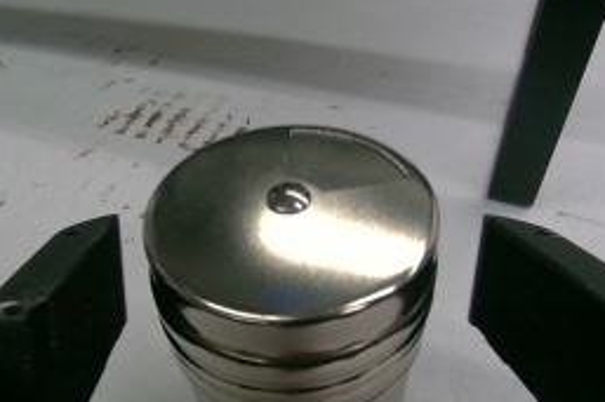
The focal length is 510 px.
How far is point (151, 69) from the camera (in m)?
0.28
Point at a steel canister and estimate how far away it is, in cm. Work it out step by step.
Location: (290, 217)
Opposite edges: (161, 313), (427, 313)
Size in the image = 427 - 161 = 266 px
Physical size ≈ 3.7 cm
Distance = focal length · physical size / size in the image = 510 · 3.7 / 266 = 7.1 cm
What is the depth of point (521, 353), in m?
0.08
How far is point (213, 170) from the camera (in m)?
0.08
